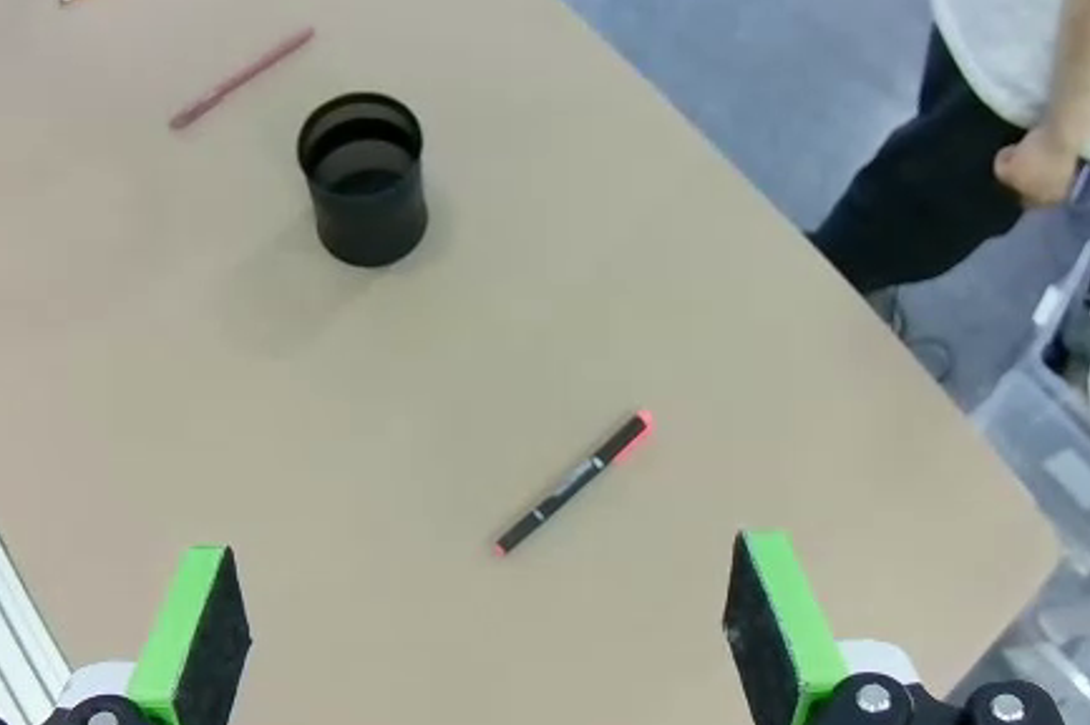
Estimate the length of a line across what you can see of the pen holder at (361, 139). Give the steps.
Actual size: about 11.9 cm
Edge pixels: (356, 93), (367, 264)
Apparent size = sqrt((367 - 356)^2 + (264 - 93)^2) = 171 px
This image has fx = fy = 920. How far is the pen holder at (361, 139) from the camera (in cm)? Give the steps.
Depth = focal length * actual size / apparent size = 920 * 11.9 / 171 = 64.0 cm
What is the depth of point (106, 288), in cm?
64.4
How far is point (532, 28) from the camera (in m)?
0.742
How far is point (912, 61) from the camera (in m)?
1.924
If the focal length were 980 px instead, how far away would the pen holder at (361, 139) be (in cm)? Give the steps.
Depth = focal length * actual size / apparent size = 980 * 11.9 / 171 = 68.2 cm
